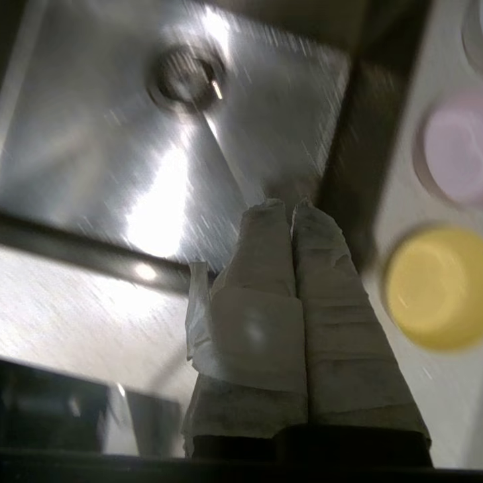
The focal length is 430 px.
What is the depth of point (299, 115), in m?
0.659
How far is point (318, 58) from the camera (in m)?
0.667
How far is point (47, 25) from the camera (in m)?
0.628
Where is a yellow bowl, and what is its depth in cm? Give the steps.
Location: (445, 288)
Opposite edges: (445, 226), (445, 351)
Span in pixels = 351 − 226 = 125 px
True span ≈ 12.8 cm
Distance from the camera = focal length × true span / span in pixels = 430 × 12.8 / 125 = 44.0 cm
